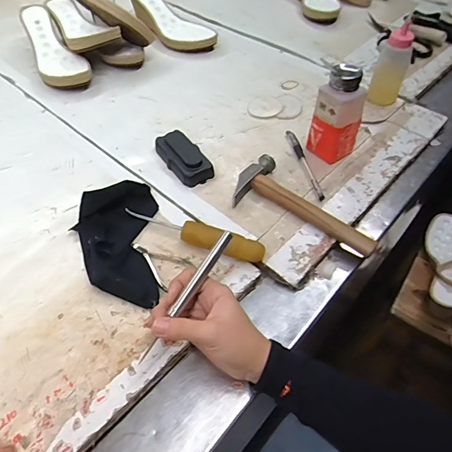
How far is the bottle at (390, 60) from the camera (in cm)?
63.4
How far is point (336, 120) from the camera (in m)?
0.52
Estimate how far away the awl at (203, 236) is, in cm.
48.3
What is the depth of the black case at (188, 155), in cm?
57.3
